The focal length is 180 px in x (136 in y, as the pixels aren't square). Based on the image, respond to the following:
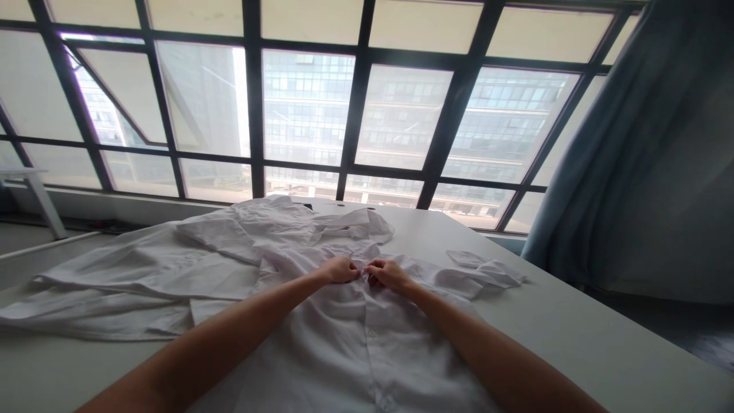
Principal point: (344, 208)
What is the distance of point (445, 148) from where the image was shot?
1.623 meters

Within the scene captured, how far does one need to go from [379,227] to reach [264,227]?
0.430 meters

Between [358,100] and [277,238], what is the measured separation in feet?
5.101

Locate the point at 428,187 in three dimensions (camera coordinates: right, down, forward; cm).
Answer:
(79.1, -26.5, 173.6)

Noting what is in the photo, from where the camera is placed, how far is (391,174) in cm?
162.6

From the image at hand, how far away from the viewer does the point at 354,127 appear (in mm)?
1498

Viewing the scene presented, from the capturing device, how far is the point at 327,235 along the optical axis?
67.3cm

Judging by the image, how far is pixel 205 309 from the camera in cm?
29.7

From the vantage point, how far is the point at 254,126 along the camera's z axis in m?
1.611

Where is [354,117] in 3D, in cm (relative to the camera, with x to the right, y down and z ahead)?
(7.6, -96.7, 147.7)

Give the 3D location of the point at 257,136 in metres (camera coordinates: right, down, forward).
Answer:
(-0.781, -0.845, 1.633)

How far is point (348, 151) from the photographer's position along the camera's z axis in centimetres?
153.4

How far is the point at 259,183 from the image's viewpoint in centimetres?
185.8

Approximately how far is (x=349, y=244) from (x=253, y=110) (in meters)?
1.748

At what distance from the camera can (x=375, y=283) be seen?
0.407 meters
